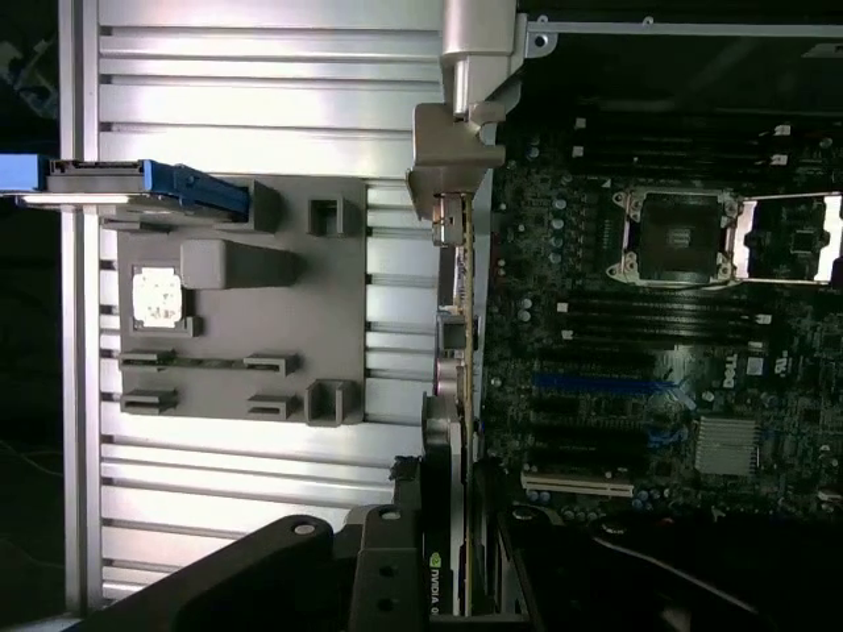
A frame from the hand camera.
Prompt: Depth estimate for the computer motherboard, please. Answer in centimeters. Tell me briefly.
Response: The depth is 39.7 cm.

